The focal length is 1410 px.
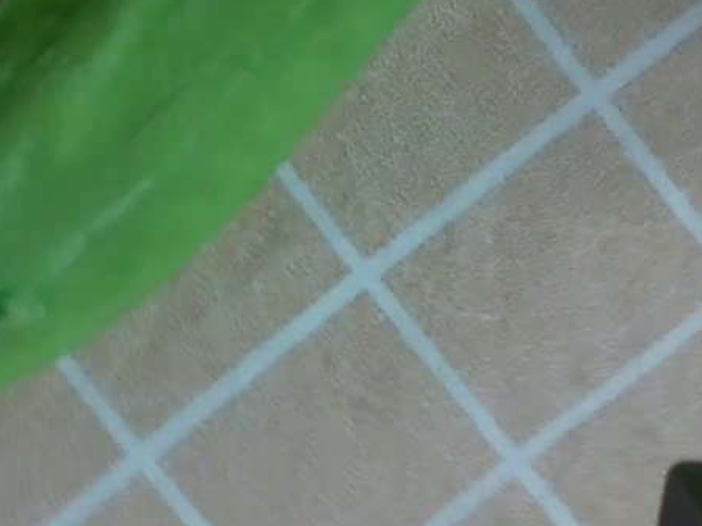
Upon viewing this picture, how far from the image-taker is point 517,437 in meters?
0.239

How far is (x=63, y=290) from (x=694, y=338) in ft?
0.349

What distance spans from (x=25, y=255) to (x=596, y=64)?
0.333 ft

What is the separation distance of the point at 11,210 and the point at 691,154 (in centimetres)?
11.3

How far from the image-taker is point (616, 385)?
0.240 meters

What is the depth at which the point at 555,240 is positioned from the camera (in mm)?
238

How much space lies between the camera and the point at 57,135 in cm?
19.1

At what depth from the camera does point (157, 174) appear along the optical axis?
7.62 inches

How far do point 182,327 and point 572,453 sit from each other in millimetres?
67

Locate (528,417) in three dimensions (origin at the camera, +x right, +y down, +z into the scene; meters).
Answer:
(0.029, 0.025, 0.239)

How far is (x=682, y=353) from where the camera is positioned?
0.788 feet

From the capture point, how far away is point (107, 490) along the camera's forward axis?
0.234 metres

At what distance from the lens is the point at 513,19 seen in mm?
237

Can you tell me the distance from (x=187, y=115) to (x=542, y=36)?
2.85 inches

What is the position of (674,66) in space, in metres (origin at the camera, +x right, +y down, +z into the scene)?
(0.053, -0.032, 0.239)

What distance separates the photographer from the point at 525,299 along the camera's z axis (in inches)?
9.37

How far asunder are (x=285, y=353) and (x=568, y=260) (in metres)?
0.049

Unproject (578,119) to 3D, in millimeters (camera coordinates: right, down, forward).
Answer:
(37, -24, 238)
